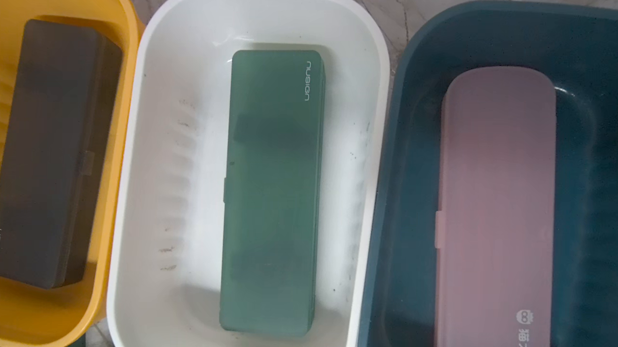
The real width of the green pencil case @ <277, 80> is roughly seventy millimetres.
Going straight from the blue bin @ <616, 66> to the green pencil case @ <277, 80> covers two hundred twenty millimetres.
From the lens, the pink case @ <494, 218> is about two hundred twenty-one millimetres away.
